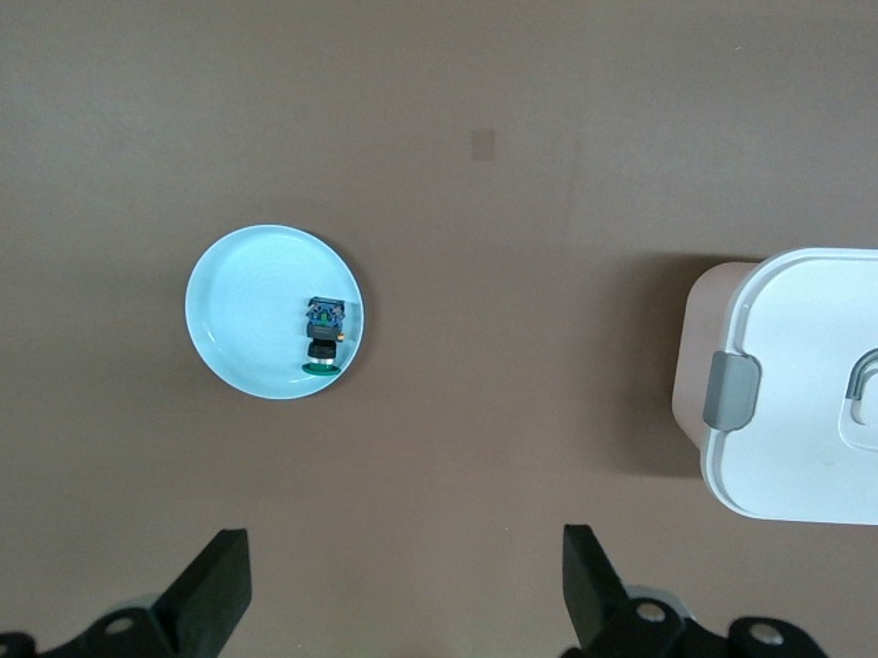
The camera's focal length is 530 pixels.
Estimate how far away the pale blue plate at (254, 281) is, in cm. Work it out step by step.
Actual size ≈ 18.4 cm
Opposite edges: (274, 225), (274, 398)
Size in pixels = 398 − 225 = 173 px
Depth = focal length × actual size ÷ size in pixels = 530 × 18.4 ÷ 173 = 56.4 cm
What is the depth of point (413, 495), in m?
0.62
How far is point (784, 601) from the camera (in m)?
0.66
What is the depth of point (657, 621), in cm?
10.0
